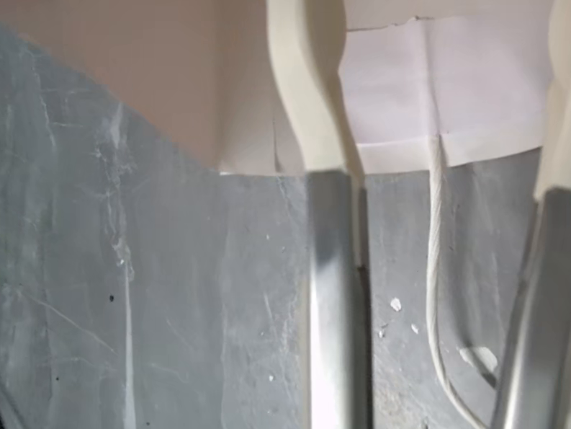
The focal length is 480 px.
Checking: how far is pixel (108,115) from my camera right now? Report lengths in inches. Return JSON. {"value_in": 10.6}
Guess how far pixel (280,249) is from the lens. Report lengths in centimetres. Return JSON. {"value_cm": 20.8}
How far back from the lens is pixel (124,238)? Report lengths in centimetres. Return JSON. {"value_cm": 25.8}
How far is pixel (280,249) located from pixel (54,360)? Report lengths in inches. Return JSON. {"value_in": 5.5}
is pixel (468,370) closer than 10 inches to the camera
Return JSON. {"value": true}
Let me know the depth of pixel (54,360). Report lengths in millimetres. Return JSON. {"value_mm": 277}
